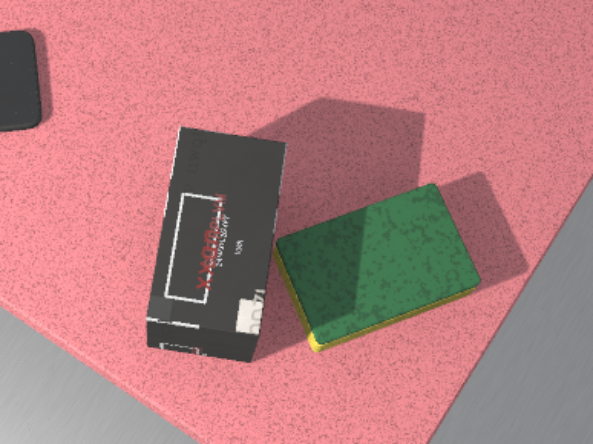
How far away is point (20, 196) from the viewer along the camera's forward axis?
2.634 ft

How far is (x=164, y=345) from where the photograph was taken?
2.516ft

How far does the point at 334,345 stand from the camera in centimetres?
78.7

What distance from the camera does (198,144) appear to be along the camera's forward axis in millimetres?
744

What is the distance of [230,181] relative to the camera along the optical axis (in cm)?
73.9

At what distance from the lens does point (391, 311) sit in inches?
30.46

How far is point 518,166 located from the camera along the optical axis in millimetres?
848

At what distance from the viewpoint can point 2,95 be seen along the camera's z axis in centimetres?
81.6

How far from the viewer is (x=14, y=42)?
2.721 ft
